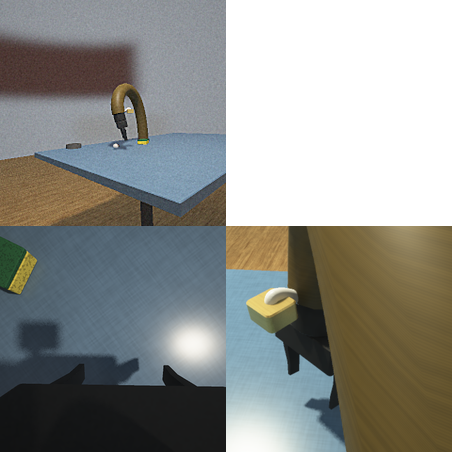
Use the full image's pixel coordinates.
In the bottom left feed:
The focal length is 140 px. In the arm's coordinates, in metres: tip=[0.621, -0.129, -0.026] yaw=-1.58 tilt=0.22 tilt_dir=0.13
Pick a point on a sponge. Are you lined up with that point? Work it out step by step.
Sponge: at (2, 261)
Spot straight below the gripper: (125, 363)
Error right in the picture ≈ -0.162 m
Error up in the picture ≈ 0.136 m
Picture right, in the arm's axes = (cos(yaw), sin(yaw)) = (cos(-1.58), sin(-1.58)) = (-0.009, -1.000)
Picture up, in the arm's axes = (-sin(yaw), cos(yaw)) = (1.000, -0.009)
Move = error right × picture right + error up × picture up = -0.162 × (-0.009, -1.000) + 0.136 × (1.000, -0.009) = (0.137, 0.161) m
Target = tip + move = (0.621, -0.129) + (0.137, 0.161) = (0.758, 0.032) m
Length of the move = √(0.137² + 0.161²) = 0.211 m
Lined up (within 0.02 m)? 0.211 ≥ 0.02, so no
